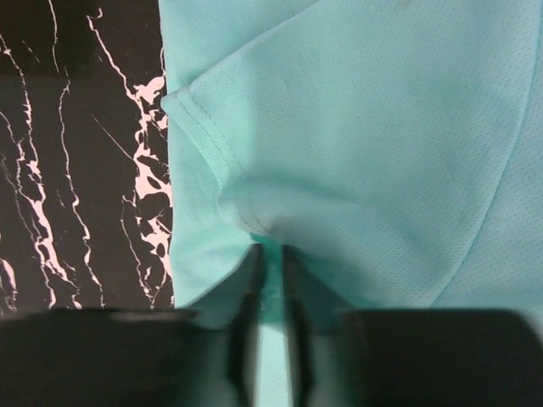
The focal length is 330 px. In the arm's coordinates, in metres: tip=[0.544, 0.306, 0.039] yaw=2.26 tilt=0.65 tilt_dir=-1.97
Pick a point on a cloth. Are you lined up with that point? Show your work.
Cloth: at (365, 135)
Spot straight below the gripper: (270, 250)
Error right in the picture ≈ 0.037 m
Error up in the picture ≈ 0.051 m
Picture right, in the arm's axes = (cos(yaw), sin(yaw)) = (cos(2.26), sin(2.26)) = (-0.636, 0.772)
Picture up, in the arm's axes = (-sin(yaw), cos(yaw)) = (-0.772, -0.636)
Move = error right × picture right + error up × picture up = 0.037 × (-0.636, 0.772) + 0.051 × (-0.772, -0.636) = (-0.063, -0.004) m
Goal = tip + move = (0.544, 0.306) + (-0.063, -0.004) = (0.481, 0.302) m
Length of the move = √((-0.063)² + (-0.004)²) = 0.063 m
Lined up (within 0.02 m)? 0.063 ≥ 0.02, so no
